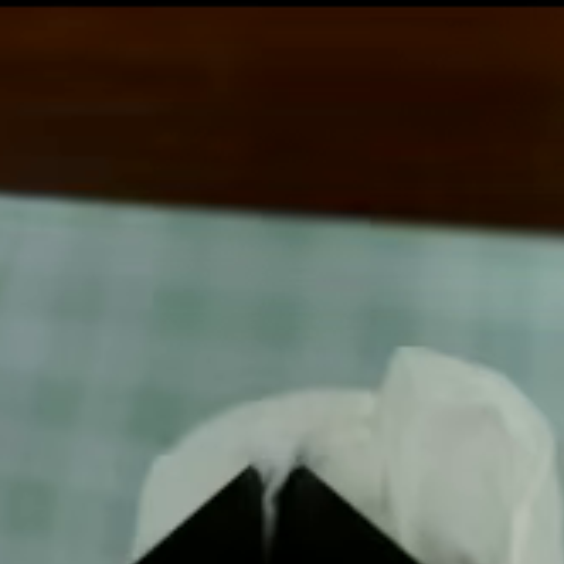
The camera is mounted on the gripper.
Where along the depth axis is the surface at (368, 287), counting from the camera?
a. 47.4 inches
b. 22.6 inches
c. 5.1 inches
d. 10.7 inches
b
The surface at (113, 307): less than 30 inches from camera?
a. No
b. Yes
b
Find the distance between the surface at (297, 256) and the camera.
a. 23.3 inches
b. 16.3 inches
a
How far is the surface at (73, 375) to the surface at (368, 287)?
a. 9.1 inches
b. 4.5 inches
a
I'm checking: the surface at (419, 321) further than 50 inches from the camera?
a. No
b. Yes
a
Can you measure the surface at (419, 321) to the surface at (113, 307)?
a. 9.1 inches
b. 18.8 inches
c. 4.4 inches
a
What is the depth value of the surface at (117, 344)?
a. 23.2 inches
b. 12.9 inches
c. 7.2 inches
a
Q: distance between the surface at (297, 256) and the surface at (219, 395)?
a. 7.5 inches
b. 4.7 inches
b
